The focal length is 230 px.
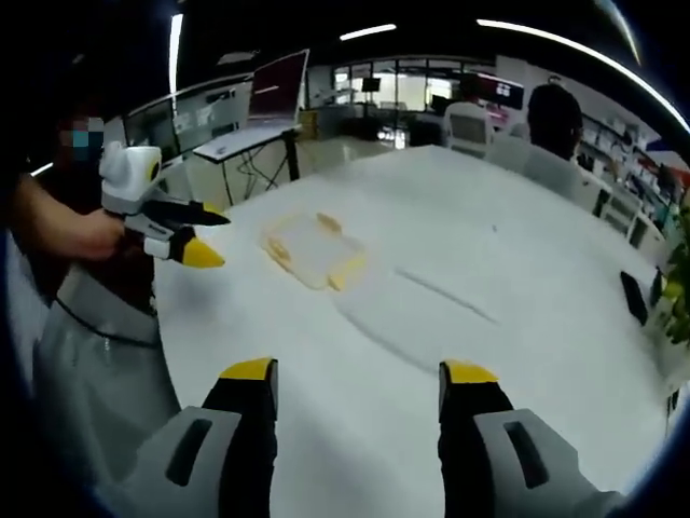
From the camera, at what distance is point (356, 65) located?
3918 mm

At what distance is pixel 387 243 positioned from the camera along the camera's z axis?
0.368m

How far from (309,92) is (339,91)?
0.683m

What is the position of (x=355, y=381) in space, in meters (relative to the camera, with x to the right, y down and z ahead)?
(0.001, 0.117, 0.203)

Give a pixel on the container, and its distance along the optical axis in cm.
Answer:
(313,248), 36.2 cm

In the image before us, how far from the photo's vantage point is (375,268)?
0.326 meters

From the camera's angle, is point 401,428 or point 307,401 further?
point 307,401

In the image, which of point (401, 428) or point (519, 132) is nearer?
point (401, 428)

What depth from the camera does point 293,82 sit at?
1.569 ft

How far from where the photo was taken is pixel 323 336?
0.244 metres

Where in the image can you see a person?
(97, 291)

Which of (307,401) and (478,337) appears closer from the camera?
(307,401)

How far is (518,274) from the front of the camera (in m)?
0.305

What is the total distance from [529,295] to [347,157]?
3.607 metres

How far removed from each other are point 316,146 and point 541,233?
448.6 cm

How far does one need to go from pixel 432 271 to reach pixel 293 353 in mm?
218

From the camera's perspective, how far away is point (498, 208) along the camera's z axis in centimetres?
47.5

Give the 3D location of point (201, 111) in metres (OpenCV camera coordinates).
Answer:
(-3.307, -3.264, 3.300)

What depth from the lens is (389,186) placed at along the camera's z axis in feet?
1.815
